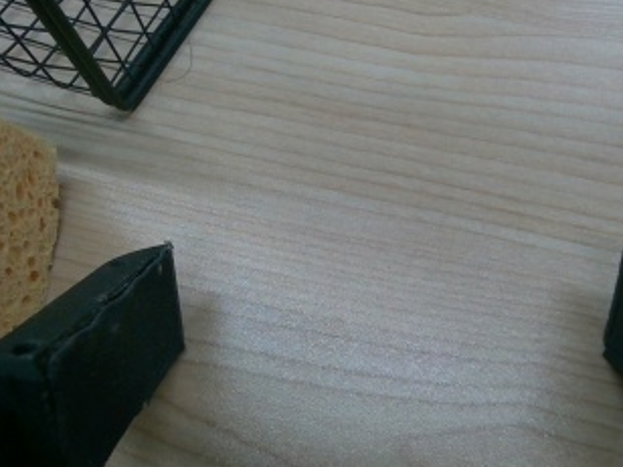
Between the surface at 561,449 and the surface at 75,168, what's the distance? No need to be exact. Roughly 5 inches.
Between the surface at 577,451 and the surface at 195,273, what's the distance? No need to be exact. Roughly 4 inches.
Between the surface at 342,106 and the surface at 448,352, what's the distance? No need to be exact. Roughly 3 inches.
Tell me the distance from the viewpoint to the surface at 373,453. No need to be exact. Roughly 3 inches.
Quick one: depth of the surface at 342,106? No need to be exact. Roughly 5 inches.
camera to the surface at 75,168 distance pls
No need to be exact. Roughly 5 inches.
